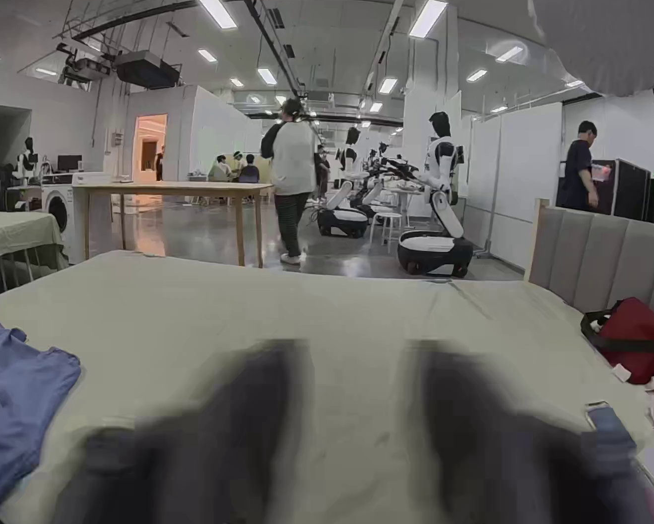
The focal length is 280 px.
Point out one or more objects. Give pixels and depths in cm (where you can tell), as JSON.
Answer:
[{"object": "green bed cover", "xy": [346, 308], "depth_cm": 84.8}, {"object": "red bag", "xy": [636, 334]}]

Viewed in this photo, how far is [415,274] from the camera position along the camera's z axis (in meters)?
2.512

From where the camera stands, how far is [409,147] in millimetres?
5389

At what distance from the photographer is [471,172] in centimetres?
347.3

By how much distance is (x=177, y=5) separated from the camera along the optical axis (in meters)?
2.894

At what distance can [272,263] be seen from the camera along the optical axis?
2791mm

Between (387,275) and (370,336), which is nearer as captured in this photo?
(370,336)

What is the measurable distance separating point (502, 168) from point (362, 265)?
1.999m

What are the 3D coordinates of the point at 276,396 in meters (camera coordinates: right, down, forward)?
(-0.094, 0.242, 0.475)

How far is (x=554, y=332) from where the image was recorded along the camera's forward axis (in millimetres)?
625

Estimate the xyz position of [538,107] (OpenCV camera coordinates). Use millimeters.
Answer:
(2098, -1496, 1984)

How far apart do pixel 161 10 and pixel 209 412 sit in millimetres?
5691

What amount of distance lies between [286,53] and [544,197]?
8.155 metres

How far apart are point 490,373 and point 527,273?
787mm

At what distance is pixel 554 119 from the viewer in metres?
1.808

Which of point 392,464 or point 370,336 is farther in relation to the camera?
point 370,336

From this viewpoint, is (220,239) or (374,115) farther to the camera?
(374,115)

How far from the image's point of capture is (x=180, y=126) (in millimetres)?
5928
